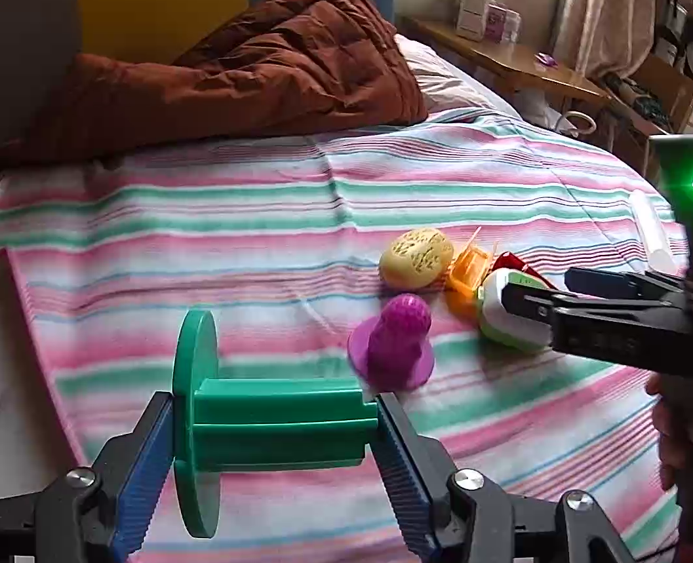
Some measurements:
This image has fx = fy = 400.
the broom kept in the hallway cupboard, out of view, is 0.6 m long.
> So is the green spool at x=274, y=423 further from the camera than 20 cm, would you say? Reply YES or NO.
NO
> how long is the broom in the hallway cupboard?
the broom is 0.6 m long.
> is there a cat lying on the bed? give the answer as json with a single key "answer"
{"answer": "no"}
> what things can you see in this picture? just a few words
bed, striped cover, brown quilt, small toys, gripper, wooden table
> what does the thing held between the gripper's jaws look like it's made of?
it looks like it's made of smooth, hard plastic.
